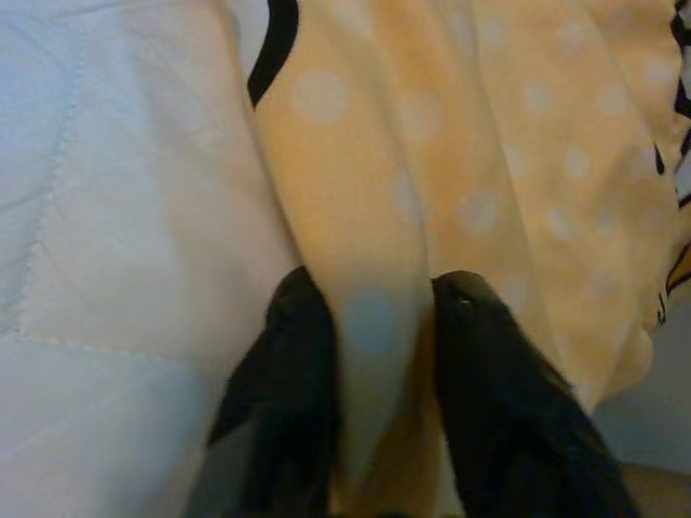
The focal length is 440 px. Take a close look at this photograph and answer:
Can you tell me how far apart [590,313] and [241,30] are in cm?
13.8

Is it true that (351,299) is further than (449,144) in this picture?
No

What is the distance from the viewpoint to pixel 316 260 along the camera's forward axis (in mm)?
81

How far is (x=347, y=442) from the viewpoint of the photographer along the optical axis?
0.076 m

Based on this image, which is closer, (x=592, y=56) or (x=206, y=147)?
(x=206, y=147)

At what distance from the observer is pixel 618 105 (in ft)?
0.511

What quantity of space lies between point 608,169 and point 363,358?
5.00 inches

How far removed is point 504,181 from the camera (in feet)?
0.376

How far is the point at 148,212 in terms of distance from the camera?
3.78 inches

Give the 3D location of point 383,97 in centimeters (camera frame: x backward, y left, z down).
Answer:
(-9.6, -0.7, -3.5)

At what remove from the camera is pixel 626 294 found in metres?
0.160

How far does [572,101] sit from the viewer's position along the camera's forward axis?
0.149 meters

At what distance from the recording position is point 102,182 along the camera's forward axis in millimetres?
96

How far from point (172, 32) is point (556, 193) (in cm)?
12.1

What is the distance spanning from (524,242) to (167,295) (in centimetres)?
9.3

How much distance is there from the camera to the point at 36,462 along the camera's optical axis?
0.262ft

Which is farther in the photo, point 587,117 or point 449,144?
point 587,117

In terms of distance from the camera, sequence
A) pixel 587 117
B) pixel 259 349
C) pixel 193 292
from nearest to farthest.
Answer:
pixel 259 349 → pixel 193 292 → pixel 587 117

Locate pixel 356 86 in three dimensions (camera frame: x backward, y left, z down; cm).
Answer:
(-8.9, -0.1, -3.5)

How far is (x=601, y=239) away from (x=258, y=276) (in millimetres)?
125

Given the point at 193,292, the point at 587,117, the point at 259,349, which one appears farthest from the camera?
the point at 587,117

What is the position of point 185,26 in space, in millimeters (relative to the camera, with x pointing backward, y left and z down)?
(-104, 39, -56)

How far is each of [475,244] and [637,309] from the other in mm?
103
